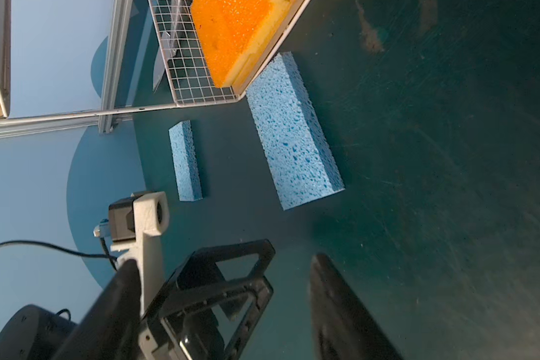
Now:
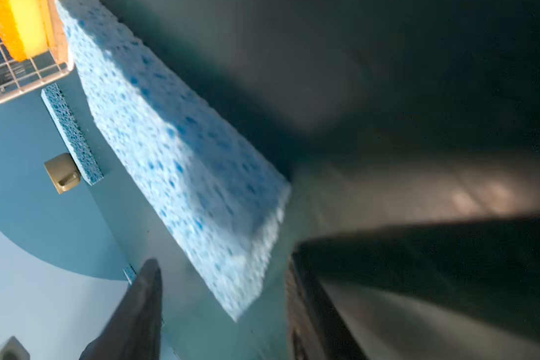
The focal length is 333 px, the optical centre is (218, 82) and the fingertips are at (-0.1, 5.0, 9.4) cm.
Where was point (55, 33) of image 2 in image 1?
[245, 76]
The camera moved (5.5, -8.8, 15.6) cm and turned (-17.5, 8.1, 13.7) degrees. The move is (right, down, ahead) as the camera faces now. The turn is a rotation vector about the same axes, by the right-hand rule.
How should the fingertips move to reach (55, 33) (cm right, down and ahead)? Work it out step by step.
In image 1: (245, 76)
Lens distortion: small
Without the rotation = (245, 76) rotated by (17.5, -8.1, -13.7) degrees = (183, -30)
Disparity in x = 183 - 55 = 128 px
Pixels from centre = 183 - 218 = -35 px
Depth = (focal length * move right - pixels from centre * move ahead) / disparity = (333 * 5.5 - (-35) * 15.6) / 128 = (1831.5 - (-546)) / 128 = 2377.5 / 128 = 18.6 cm
Right of the camera ≈ -9.1 cm
Down from the camera ≈ -2.5 cm
From the fingertips = (right, down, depth) - fingertips = (-9.1, -2.5, 18.6) - (-0.1, 5.0, 9.4) = (-9.0, -7.5, 9.2) cm
Between the fingers? no
